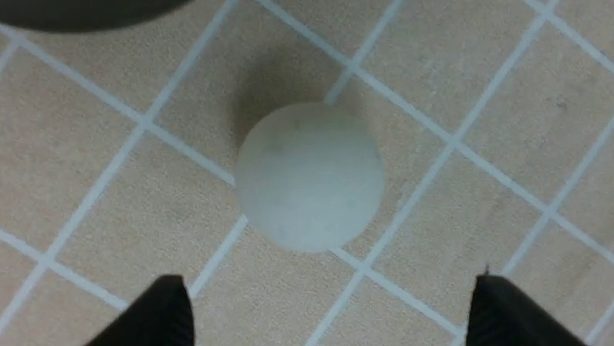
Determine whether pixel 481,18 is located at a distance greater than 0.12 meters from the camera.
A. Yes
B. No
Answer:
A.
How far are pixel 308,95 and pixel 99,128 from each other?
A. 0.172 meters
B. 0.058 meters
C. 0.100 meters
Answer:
B.
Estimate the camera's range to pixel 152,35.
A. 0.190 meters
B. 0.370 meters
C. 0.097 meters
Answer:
A.
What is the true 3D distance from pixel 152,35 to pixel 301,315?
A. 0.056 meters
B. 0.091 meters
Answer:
B.
